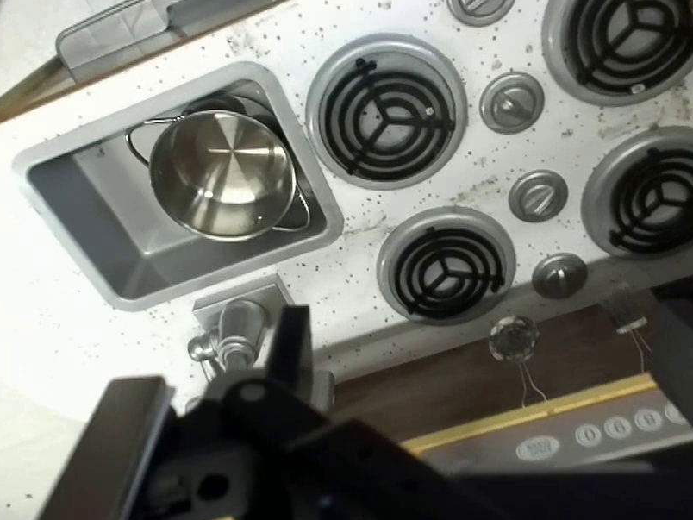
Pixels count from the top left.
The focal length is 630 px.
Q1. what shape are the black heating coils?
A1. They are round, made of concentric rings.

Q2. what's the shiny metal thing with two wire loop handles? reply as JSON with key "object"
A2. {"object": "pot"}

Q3. what depth is the pot at 222,175 at
Reply in plain English.
A3. Its depth is about 58 centimeters.

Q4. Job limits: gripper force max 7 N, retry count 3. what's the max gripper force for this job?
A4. 7 N

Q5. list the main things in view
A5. sink, pot, faucet, stove burners, knobs, gripper

